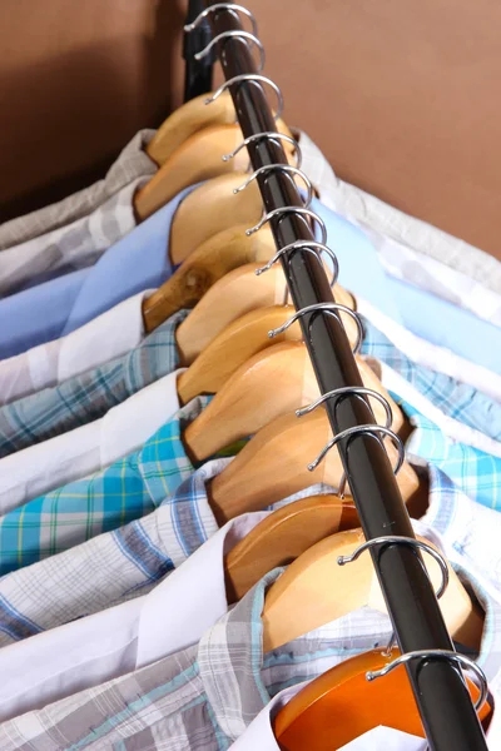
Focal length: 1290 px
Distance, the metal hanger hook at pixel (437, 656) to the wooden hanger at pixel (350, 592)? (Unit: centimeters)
18.2

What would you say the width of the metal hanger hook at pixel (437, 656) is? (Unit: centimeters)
5.6

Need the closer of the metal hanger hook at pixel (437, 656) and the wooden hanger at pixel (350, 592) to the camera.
metal hanger hook

